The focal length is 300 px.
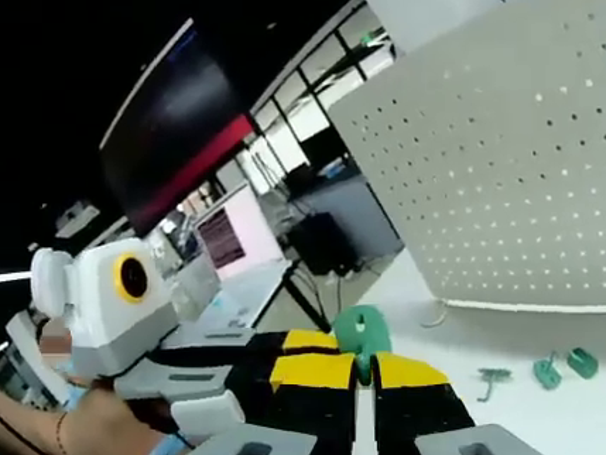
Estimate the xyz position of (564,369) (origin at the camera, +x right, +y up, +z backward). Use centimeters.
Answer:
(28.2, -17.1, -21.2)

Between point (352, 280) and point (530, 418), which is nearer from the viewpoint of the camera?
point (530, 418)

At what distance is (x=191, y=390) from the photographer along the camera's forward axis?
0.11 meters

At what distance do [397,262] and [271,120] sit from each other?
17.883 feet

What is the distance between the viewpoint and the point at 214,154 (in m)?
0.66

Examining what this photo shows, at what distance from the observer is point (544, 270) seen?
0.891 ft

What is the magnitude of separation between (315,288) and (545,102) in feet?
8.99

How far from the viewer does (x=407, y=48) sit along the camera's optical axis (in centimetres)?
226.8

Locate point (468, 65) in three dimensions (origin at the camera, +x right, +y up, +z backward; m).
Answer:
(0.146, 0.152, -0.216)

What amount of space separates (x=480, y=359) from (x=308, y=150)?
9.479ft

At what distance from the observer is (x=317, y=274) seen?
304.6cm

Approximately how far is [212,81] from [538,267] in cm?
68.7

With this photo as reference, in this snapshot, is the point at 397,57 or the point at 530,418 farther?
the point at 397,57

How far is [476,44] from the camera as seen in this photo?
19.6 centimetres

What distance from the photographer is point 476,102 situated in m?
0.23

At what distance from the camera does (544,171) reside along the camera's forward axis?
21.4 centimetres

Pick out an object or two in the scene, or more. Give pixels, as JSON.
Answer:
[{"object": "hook assembly", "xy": [360, 327]}]

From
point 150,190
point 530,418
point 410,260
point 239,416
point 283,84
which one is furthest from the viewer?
point 283,84
